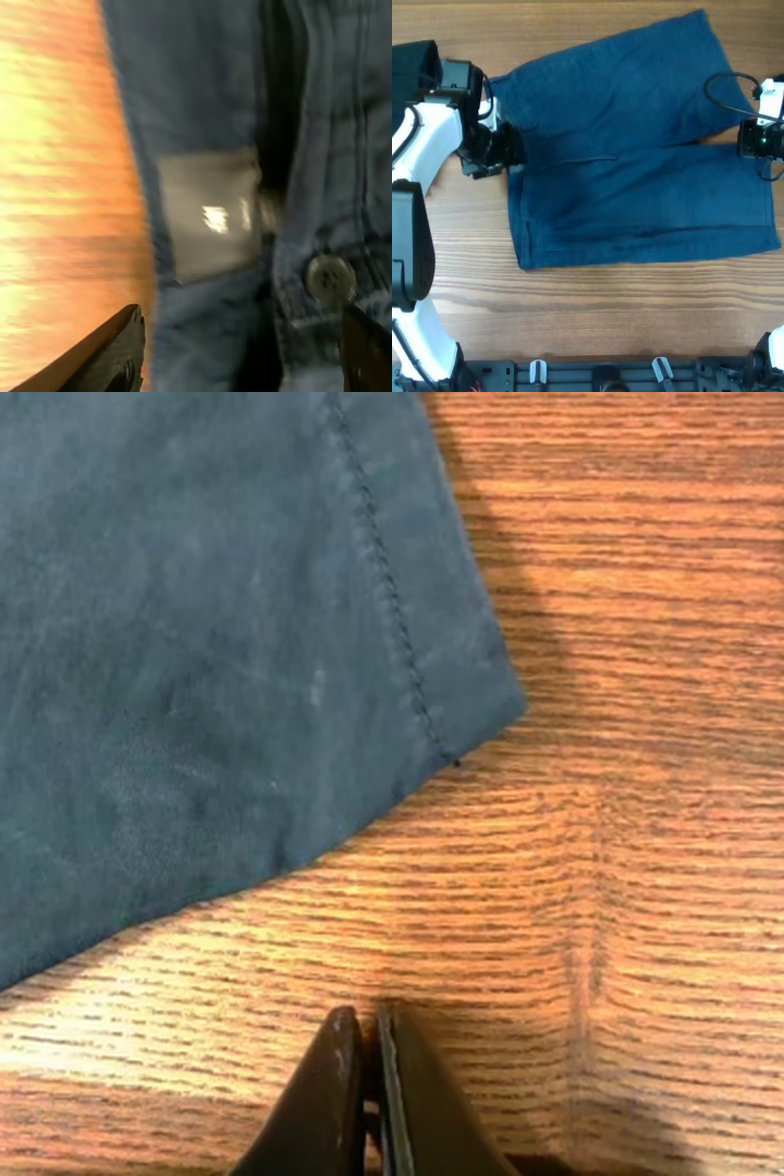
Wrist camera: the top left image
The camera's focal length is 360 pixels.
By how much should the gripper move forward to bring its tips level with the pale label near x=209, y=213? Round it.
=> Approx. 3 cm.
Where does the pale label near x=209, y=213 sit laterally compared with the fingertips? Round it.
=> Estimate: 1 cm to the left.
